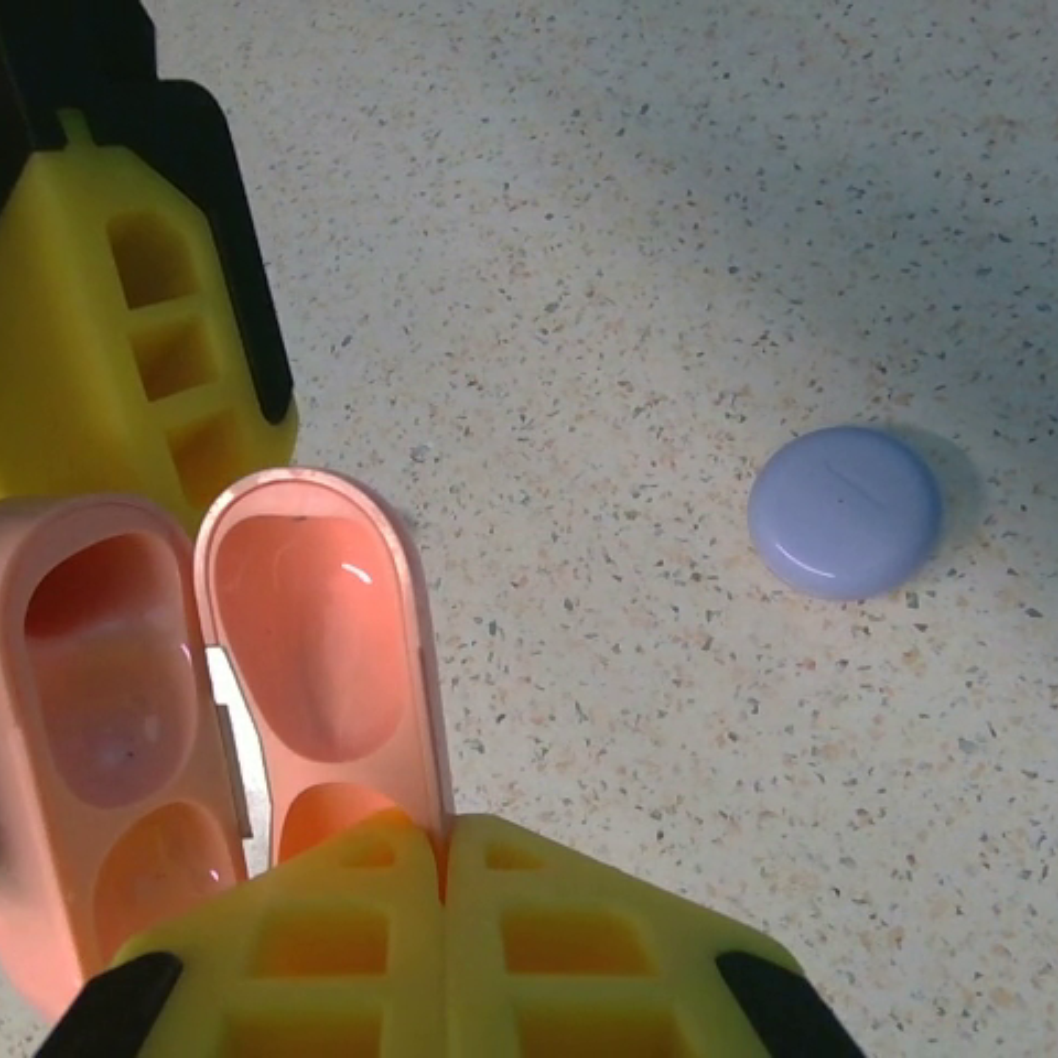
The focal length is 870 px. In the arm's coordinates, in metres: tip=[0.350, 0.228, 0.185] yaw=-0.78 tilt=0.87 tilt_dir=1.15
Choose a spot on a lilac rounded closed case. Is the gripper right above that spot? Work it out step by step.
Lilac rounded closed case: pixel (845, 512)
Spot straight below the gripper: (685, 843)
Gap right in the image ≈ 0.054 m
Gap up in the image ≈ 0.083 m
Image right, in the arm's axes = (cos(yaw), sin(yaw)) = (cos(-0.78), sin(-0.78)) = (0.711, -0.703)
Image up, in the arm's axes = (-sin(yaw), cos(yaw)) = (0.703, 0.711)
Move = gap right × image right + gap up × image up = 0.054 × (0.711, -0.703) + 0.083 × (0.703, 0.711) = (0.097, 0.021) m
New position = tip + move = (0.350, 0.228) + (0.097, 0.021) = (0.447, 0.249) m
Length of the move = √(0.097² + 0.021²) = 0.099 m
Lined up (within 0.02 m)? 0.099 ≥ 0.02, so no
